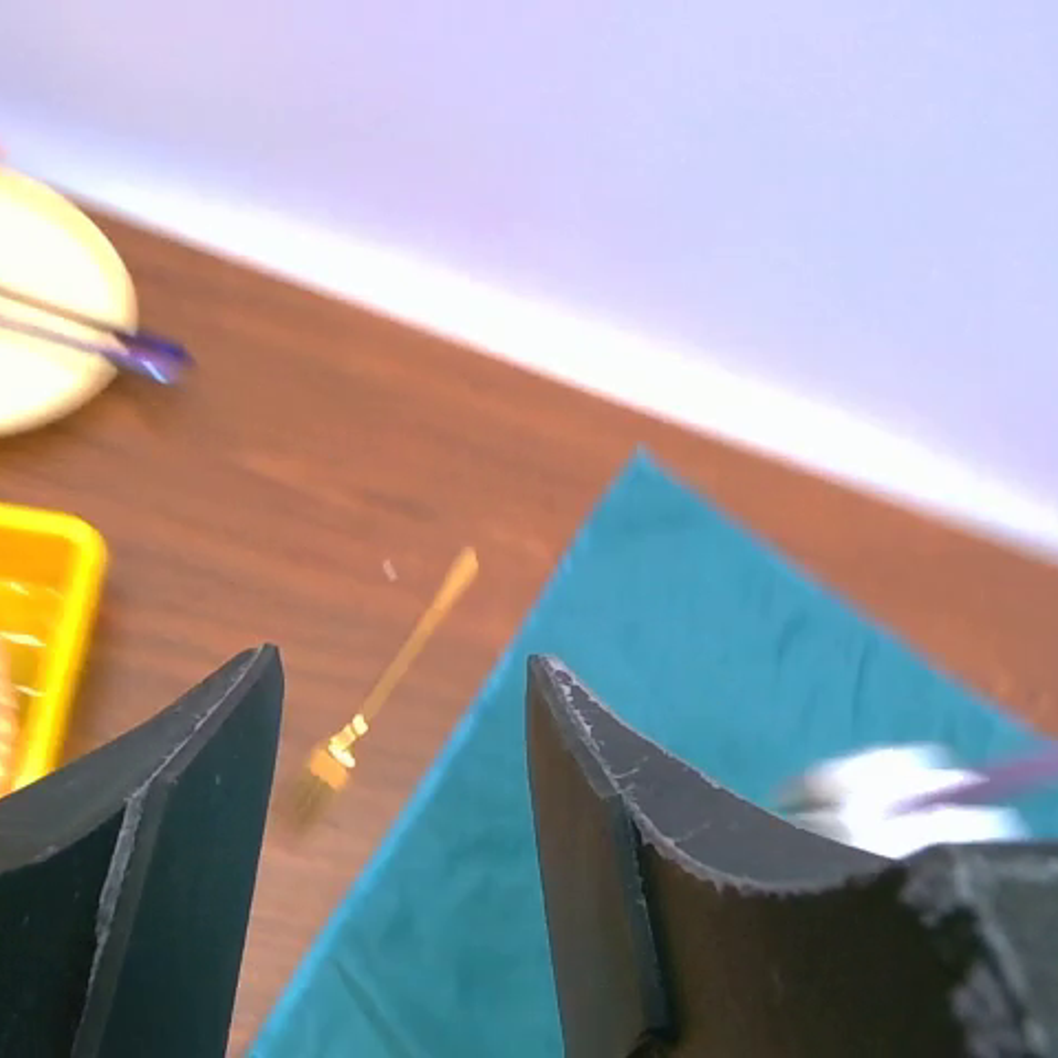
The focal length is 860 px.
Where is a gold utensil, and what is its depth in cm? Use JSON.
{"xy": [318, 783], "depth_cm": 47.4}
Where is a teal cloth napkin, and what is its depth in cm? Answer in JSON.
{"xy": [695, 633], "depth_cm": 60.0}
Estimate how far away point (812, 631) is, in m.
0.64
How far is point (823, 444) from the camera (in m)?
0.73
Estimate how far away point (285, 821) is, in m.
0.46
